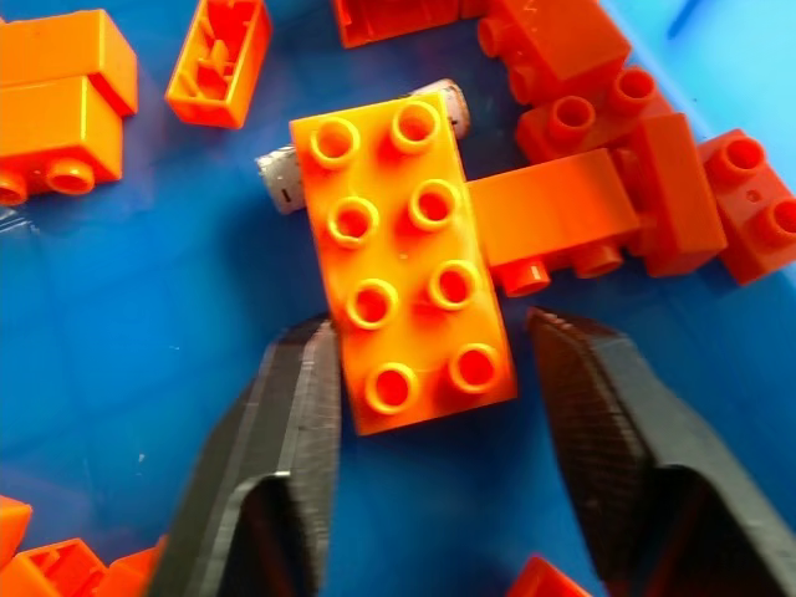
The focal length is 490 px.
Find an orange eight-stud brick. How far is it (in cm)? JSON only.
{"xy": [398, 261], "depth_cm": 9.3}
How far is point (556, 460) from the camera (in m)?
0.09
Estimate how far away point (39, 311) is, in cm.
10.9
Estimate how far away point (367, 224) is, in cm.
9.3
